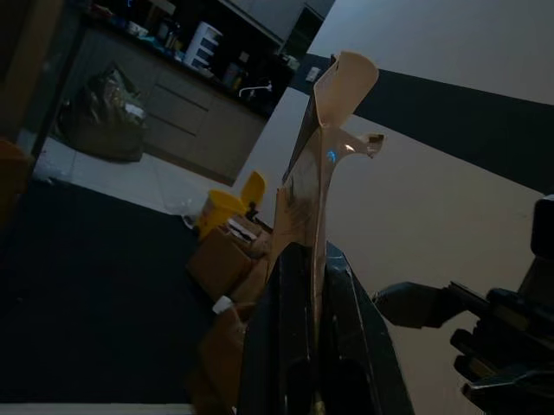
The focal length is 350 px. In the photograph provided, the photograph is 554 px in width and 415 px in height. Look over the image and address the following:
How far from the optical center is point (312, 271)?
7.9cm

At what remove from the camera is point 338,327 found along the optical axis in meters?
0.07

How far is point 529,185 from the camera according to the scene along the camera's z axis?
3.015ft

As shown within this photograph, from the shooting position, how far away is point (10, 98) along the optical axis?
2.801ft

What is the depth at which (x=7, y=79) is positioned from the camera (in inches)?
33.12

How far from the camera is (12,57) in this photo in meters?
0.83

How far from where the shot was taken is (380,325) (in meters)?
0.07

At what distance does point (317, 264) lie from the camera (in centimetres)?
8.0

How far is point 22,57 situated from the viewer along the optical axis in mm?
837
